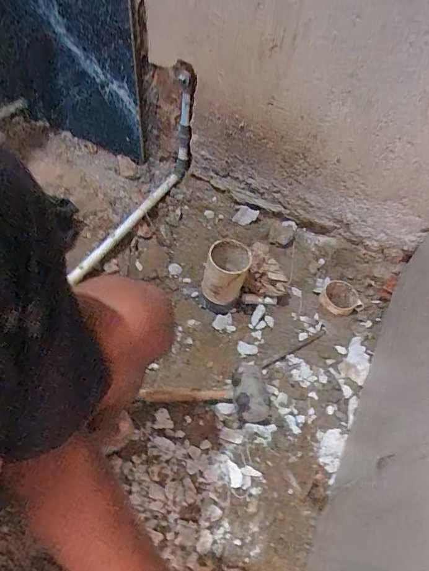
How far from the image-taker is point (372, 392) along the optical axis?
80.5 cm

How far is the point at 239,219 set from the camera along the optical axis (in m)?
1.151

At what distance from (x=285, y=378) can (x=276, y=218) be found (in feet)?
1.615

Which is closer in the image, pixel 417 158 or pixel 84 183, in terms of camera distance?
pixel 417 158

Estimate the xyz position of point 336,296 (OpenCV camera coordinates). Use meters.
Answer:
(0.322, 0.029, 1.020)

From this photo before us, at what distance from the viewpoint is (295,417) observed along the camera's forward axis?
31.02 inches

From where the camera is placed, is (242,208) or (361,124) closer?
(361,124)

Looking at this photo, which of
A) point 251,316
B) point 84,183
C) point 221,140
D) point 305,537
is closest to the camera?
point 305,537

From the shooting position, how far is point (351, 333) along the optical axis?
0.960 m

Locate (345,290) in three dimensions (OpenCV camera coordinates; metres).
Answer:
(0.349, 0.012, 1.025)

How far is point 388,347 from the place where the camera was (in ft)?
2.909

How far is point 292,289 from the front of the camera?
1.039m

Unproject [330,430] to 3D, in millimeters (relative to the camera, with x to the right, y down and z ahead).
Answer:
(234, 292, 775)

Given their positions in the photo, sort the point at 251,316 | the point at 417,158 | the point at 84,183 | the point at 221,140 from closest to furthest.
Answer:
the point at 417,158 → the point at 251,316 → the point at 221,140 → the point at 84,183

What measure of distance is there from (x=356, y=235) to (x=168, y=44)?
2.259 feet

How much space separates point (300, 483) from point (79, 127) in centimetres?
117.7

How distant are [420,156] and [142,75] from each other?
0.739m

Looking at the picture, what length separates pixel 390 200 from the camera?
932 mm

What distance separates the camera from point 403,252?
100.6 cm

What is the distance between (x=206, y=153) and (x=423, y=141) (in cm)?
56.9

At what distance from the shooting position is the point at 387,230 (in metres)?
0.994

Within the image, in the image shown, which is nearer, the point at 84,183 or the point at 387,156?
the point at 387,156

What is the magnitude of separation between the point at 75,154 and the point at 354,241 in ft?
3.020
